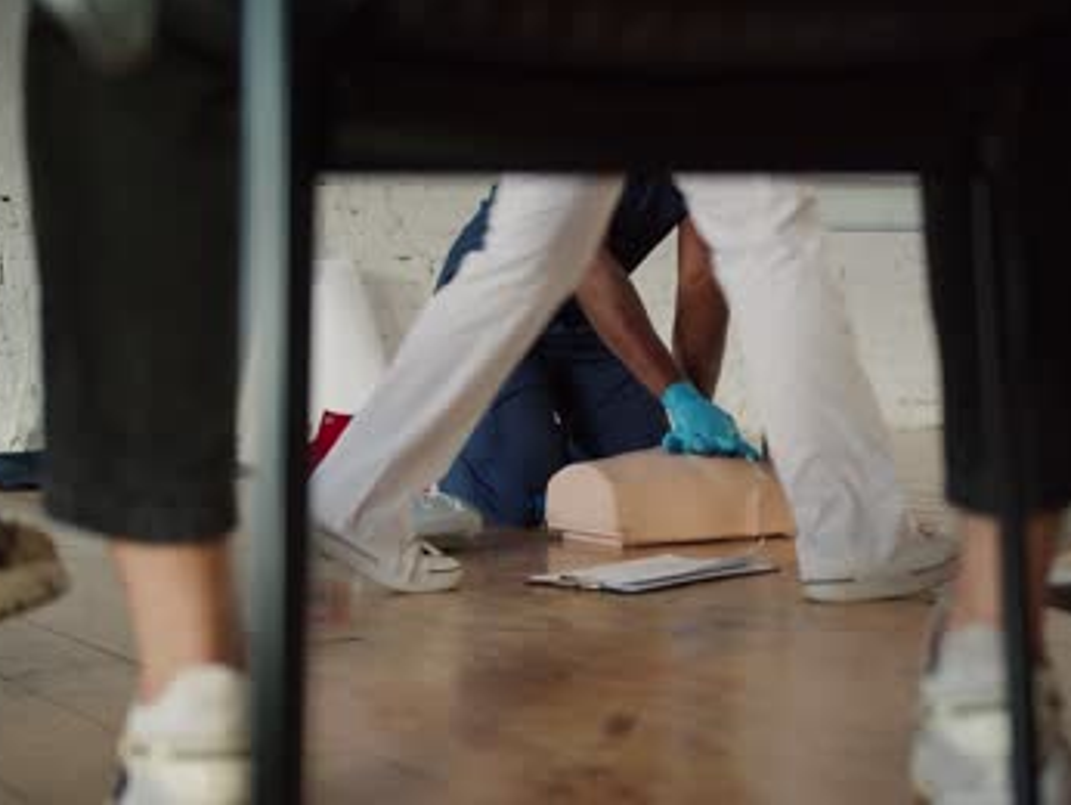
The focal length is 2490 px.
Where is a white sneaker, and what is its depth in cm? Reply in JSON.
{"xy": [893, 580], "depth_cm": 371.0}
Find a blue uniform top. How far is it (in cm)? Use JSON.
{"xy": [623, 230], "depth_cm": 481.1}
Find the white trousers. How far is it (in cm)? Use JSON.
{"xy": [546, 277], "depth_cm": 357.7}
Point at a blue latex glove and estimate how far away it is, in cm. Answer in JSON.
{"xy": [701, 425], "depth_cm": 451.0}
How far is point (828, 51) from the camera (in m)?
2.083
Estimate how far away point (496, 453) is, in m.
4.825
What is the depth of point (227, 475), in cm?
220.0
